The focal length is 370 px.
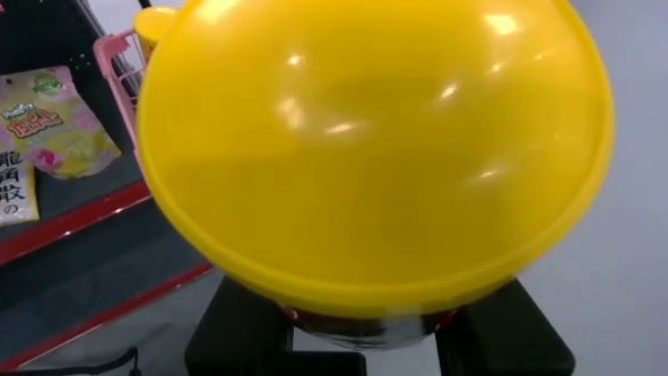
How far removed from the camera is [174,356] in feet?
3.416

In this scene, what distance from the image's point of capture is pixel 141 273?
3.339ft

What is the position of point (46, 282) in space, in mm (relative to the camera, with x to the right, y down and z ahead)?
(-780, 258, 986)

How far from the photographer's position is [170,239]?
1057 mm

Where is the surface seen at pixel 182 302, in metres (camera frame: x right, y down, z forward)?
(-0.456, 0.344, 1.101)

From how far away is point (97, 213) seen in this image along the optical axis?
0.693 meters

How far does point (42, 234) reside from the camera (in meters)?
0.665

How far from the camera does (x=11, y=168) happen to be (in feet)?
2.189

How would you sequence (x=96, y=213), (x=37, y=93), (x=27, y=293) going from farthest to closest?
(x=27, y=293), (x=96, y=213), (x=37, y=93)

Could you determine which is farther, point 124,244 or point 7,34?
point 124,244

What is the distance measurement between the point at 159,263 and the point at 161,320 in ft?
0.599

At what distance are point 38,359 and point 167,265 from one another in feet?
1.368

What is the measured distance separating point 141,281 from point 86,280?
0.485 feet

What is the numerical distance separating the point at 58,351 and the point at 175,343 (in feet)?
1.048

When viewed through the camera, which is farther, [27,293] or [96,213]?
[27,293]

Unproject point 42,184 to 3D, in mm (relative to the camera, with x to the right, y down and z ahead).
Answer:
(-544, -6, 680)

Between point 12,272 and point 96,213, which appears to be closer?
point 96,213

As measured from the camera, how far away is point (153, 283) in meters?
1.012

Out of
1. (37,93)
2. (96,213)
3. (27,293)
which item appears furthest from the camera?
(27,293)

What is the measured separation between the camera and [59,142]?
0.626 m

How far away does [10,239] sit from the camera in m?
0.644

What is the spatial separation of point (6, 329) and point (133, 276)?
0.322 m

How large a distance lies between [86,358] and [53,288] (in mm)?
221
